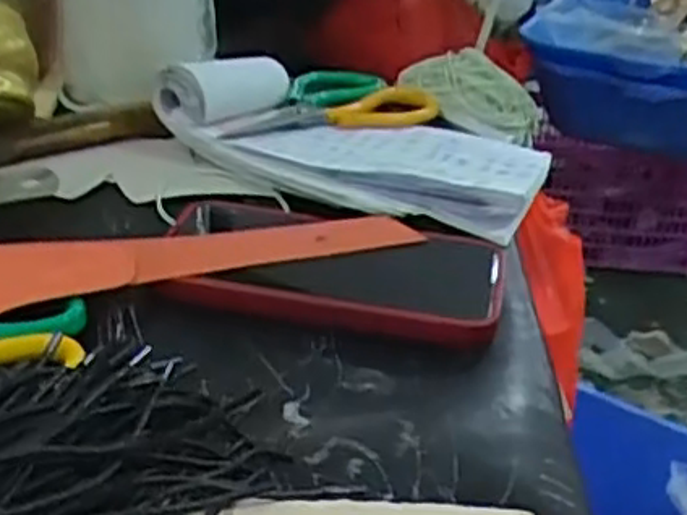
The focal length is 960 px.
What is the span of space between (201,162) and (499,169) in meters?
0.18

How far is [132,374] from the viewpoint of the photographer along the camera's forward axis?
1.042 feet

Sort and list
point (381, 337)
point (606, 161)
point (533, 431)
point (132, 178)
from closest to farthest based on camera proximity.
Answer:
1. point (533, 431)
2. point (381, 337)
3. point (132, 178)
4. point (606, 161)

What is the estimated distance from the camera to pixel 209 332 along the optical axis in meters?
0.43

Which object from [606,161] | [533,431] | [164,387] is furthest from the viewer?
[606,161]

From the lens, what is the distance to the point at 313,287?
442 mm

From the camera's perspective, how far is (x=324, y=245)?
1.582ft

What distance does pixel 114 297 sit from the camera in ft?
1.42

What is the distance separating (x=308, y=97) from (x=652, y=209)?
5.728 feet

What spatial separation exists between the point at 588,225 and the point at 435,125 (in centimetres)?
165.7

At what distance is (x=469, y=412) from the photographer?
38.9 cm

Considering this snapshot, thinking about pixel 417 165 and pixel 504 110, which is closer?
pixel 417 165

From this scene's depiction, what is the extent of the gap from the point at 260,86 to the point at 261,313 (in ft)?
0.88

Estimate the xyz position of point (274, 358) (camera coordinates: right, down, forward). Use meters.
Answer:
(-0.030, 0.044, 0.418)

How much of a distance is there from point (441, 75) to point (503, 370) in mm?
340

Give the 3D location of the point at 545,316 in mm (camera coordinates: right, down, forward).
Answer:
(163, 48, 773)

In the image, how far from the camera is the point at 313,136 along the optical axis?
608 mm

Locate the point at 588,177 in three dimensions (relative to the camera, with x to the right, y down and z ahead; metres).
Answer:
(0.556, -0.182, 2.168)

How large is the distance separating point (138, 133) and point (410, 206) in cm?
17.4

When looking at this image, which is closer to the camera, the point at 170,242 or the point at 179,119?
the point at 170,242

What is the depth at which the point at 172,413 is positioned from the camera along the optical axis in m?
0.32

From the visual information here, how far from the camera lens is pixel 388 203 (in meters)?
0.54

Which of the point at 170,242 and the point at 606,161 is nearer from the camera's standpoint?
the point at 170,242
